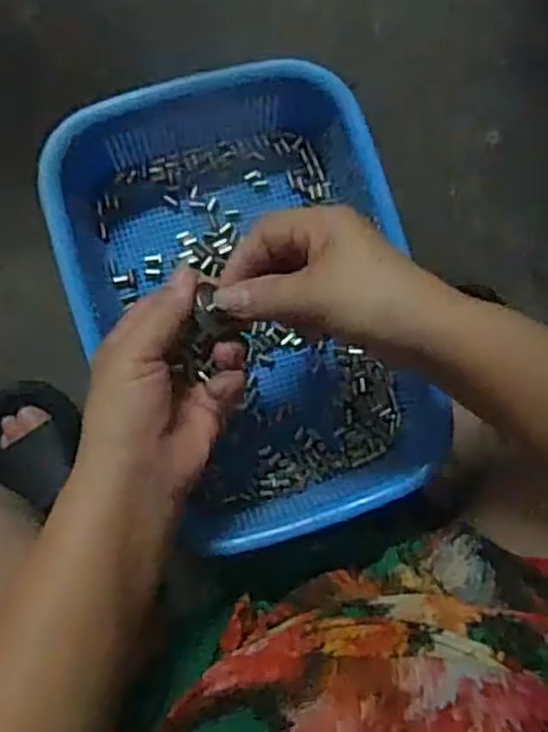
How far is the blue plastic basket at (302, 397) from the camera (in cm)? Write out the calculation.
Edges: (179, 79), (319, 535)
True span ≈ 32.2 cm
Span in the image = √((319 − 179)² + (535 − 79)²) = 477 px
Focal length ≈ 730 px
Depth = focal length × true span ÷ span in the image = 730 × 32.2 ÷ 477 = 49.3 cm
